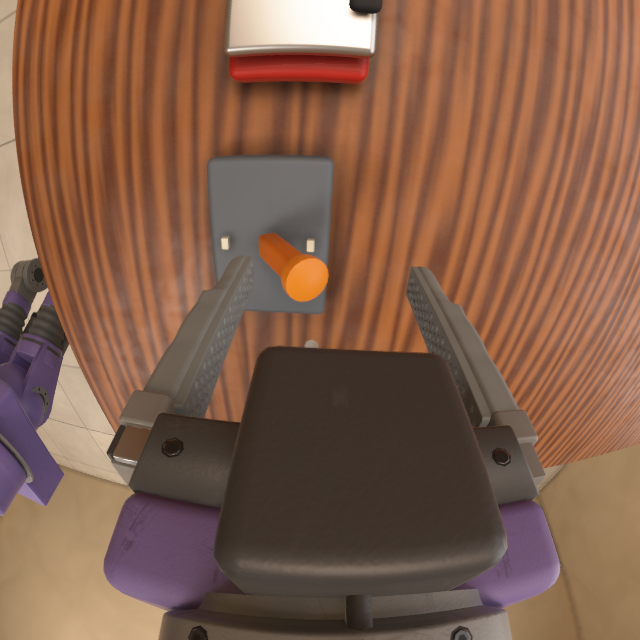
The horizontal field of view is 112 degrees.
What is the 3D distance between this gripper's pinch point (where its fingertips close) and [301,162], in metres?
0.111

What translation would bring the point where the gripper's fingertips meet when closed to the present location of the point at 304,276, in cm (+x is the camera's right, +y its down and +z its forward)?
(-1.5, -0.3, 2.9)

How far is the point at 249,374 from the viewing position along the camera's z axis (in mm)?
370

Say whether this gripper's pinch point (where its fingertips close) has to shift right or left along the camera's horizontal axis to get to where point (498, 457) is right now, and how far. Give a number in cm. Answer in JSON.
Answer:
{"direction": "right", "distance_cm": 3.1}

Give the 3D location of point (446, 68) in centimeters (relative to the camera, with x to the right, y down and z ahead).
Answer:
(10.0, -19.9, 19.1)

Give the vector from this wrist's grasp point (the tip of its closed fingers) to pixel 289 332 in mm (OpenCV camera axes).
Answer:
(-38, 36, 169)

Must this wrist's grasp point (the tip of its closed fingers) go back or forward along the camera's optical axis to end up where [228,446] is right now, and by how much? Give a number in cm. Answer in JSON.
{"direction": "back", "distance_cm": 10.8}

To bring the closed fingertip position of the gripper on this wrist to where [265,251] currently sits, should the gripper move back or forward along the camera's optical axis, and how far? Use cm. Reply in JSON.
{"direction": "forward", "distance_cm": 7.1}

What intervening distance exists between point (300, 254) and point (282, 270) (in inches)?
0.77

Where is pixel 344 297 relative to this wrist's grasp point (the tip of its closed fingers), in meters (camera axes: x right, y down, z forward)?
(0.017, 0.002, 0.144)

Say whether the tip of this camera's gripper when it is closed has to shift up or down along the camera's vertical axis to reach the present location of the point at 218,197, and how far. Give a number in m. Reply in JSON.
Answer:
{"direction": "up", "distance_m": 0.073}

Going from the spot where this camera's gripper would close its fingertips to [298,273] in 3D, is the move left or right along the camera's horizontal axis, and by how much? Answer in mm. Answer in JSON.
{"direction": "left", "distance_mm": 19}

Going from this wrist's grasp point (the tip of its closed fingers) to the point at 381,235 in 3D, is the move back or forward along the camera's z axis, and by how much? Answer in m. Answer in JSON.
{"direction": "forward", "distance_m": 0.109}

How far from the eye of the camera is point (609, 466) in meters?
1.490

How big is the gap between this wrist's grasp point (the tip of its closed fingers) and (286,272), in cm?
4.0

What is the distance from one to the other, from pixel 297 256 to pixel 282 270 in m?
0.013

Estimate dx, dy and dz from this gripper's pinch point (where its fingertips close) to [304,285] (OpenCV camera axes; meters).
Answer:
(-0.016, 0.002, 0.032)

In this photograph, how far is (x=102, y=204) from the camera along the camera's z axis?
0.256 meters

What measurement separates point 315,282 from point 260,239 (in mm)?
71

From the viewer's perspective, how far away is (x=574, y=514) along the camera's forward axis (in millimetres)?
1696
